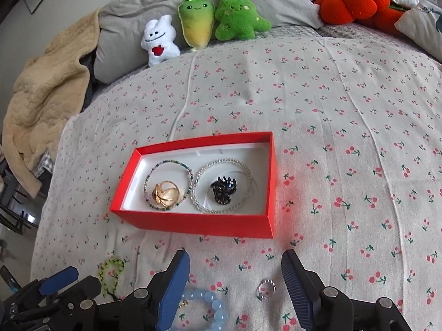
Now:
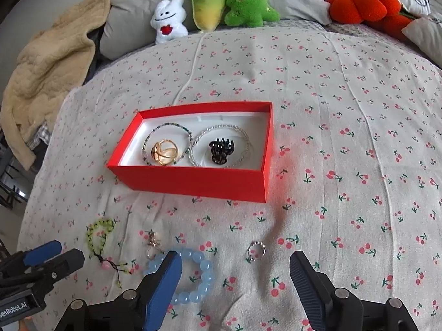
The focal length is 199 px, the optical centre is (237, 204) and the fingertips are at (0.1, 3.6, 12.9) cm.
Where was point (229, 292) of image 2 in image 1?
[242, 329]
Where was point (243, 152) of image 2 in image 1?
[246, 191]
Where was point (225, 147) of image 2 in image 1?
[227, 188]
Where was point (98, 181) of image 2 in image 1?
[104, 219]
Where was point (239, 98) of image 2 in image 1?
[237, 124]
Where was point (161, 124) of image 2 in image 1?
[160, 162]
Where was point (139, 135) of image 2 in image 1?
[139, 173]
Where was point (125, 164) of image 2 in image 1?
[128, 206]
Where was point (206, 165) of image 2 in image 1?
[209, 207]
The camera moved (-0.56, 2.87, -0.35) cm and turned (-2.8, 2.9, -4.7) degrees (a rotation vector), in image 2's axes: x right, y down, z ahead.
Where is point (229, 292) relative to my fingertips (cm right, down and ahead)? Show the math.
In image 1: (242, 329)
Lens distortion: too large to triangulate
Depth by eye ≈ 16.6 cm
Right of the camera ≈ -0.7 cm
Down from the camera ≈ 8.0 cm
Offset = (right, down, depth) − fingertips = (-0.7, 8.0, 16.6) − (0.1, 3.6, 12.9) = (-0.8, 4.4, 3.7) cm
Between the fingers? no
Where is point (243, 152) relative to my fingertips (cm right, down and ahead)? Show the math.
In image 1: (246, 191)
Lens distortion: small
Without the rotation = (246, 191) rotated by (2.8, -2.9, 4.7) degrees = (237, 182)
Disparity in y = 182 − 152 = 30 px
Pixels from centre = 182 − 204 = -22 px
Depth = (focal length × move down − pixels from centre × move ahead) / disparity = (199 × 2.87 − (-22) × (-0.35)) / 30 = (571.13 − 7.7) / 30 = 563.43 / 30 = 18.8 cm
Right of the camera = (x − centre x) × depth / focal length = (243 − 237) × 18.8 / 199 = 0.6 cm
Down from the camera = (y − centre y) × depth / focal length = (152 − 204) × 18.8 / 199 = -4.9 cm
Offset = (right, down, depth) − fingertips = (0.6, -4.9, 18.8) − (0.1, 3.6, 12.9) = (0.5, -8.5, 5.9) cm
Between the fingers? no
